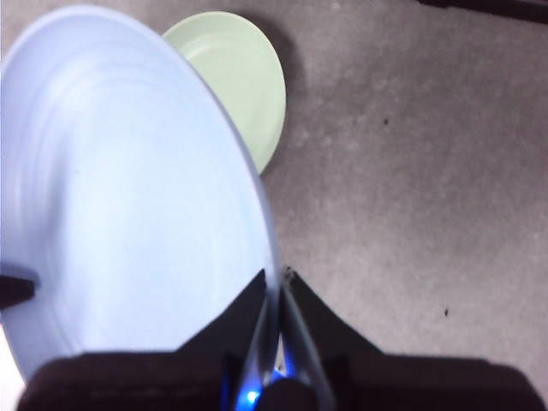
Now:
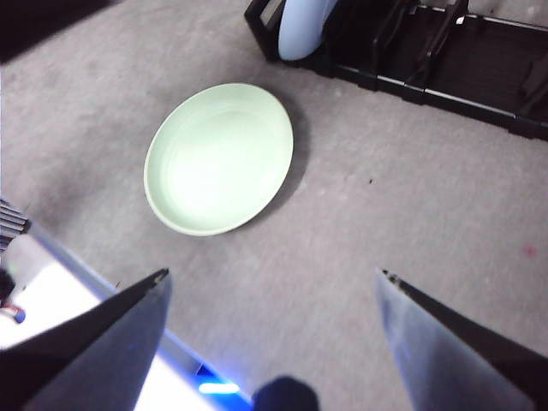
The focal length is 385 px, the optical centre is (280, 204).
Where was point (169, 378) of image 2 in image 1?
hidden
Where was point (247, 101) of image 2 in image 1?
[226, 34]
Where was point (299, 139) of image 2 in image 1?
[293, 77]
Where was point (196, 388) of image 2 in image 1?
hidden
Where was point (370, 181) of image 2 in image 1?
[385, 122]
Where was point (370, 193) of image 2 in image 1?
[386, 138]
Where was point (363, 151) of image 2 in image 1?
[374, 82]
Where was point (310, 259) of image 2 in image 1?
[322, 222]
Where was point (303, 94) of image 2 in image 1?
[293, 12]
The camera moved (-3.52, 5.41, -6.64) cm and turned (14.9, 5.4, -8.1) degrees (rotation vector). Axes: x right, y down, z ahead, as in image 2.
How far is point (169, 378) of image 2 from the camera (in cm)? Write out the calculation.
Same point in image 1: hidden, so can't triangulate
Estimated depth ≈ 42.5 cm
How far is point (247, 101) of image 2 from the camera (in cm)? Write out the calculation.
Same point in image 1: (226, 34)
Lens distortion: small
Corrected for the turn = (226, 34) rotated by (-14.9, -5.4, 8.1) degrees = (210, 134)
Parallax in x = 210 − 247 = -37 px
Pixels from centre = 210 − 280 = -70 px
Depth = (focal length × move right − pixels from centre × move ahead) / parallax = (385 × (-3.52) − (-70) × (-6.64)) / (-37) = (-1355.2 − 464.8) / (-37) = -1820 / (-37) = 49.2 cm
